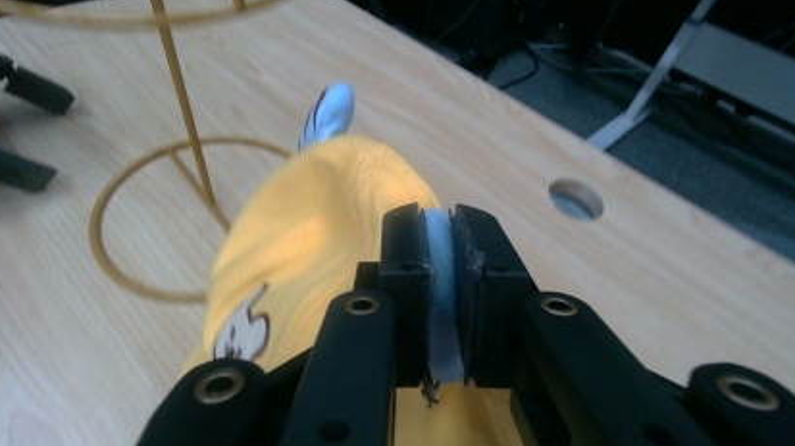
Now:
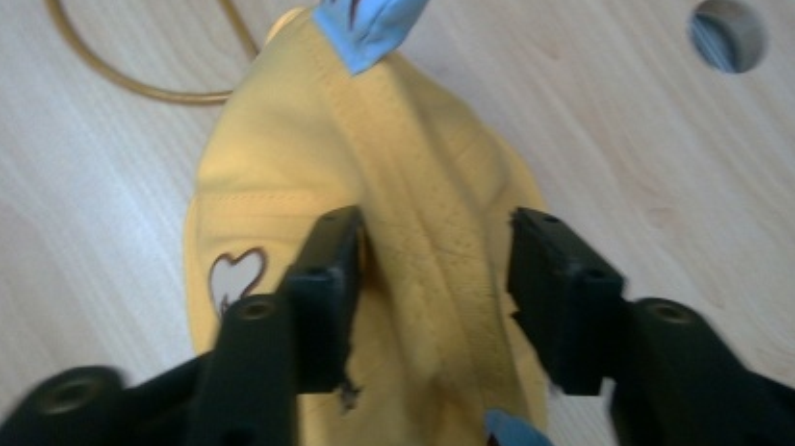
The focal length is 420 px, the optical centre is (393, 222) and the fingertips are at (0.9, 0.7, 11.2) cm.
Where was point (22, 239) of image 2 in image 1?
[42, 443]
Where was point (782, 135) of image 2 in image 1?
[641, 252]
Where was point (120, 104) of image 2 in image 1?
[145, 311]
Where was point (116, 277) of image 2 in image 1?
out of view
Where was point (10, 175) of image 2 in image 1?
[38, 386]
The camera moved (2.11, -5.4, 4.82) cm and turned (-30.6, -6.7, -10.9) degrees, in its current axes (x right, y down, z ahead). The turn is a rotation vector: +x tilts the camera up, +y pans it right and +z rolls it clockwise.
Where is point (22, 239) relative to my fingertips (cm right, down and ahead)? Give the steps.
Same point in image 1: (42, 443)
Lens distortion: small
With the camera's turn undone = (42, 443) rotated by (30.6, 6.7, 10.9) degrees = (131, 142)
Parallax in x = 131 - 22 = 109 px
Pixels from centre = 131 - 393 = -262 px
Depth = (focal length * move right - pixels from centre * move ahead) / parallax = (420 * 2.11 - (-262) * 4.82) / 109 = (886.2 - (-1262.84)) / 109 = 2149.04 / 109 = 19.7 cm
Right of the camera: about -17.6 cm
Down from the camera: about 0.8 cm
Offset = (right, down, depth) - fingertips = (-17.6, 0.8, 19.7) - (0.9, 0.7, 11.2) = (-18.5, 0.1, 8.5) cm
Is that point where the fingertips would close? no
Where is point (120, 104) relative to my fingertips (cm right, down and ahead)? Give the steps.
Same point in image 1: (145, 311)
Lens distortion: small
With the camera's turn undone = (145, 311) rotated by (30.6, 6.7, 10.9) degrees = (205, 38)
Parallax in x = 205 - 120 = 85 px
Pixels from centre = 205 - 393 = -188 px
Depth = (focal length * move right - pixels from centre * move ahead) / parallax = (420 * 2.11 - (-188) * 4.82) / 85 = (886.2 - (-906.16)) / 85 = 1792.36 / 85 = 21.1 cm
Right of the camera: about -13.9 cm
Down from the camera: about -6.0 cm
Offset = (right, down, depth) - fingertips = (-13.9, -6.0, 21.1) - (0.9, 0.7, 11.2) = (-14.8, -6.7, 9.9) cm
Is that point where the fingertips would close? no
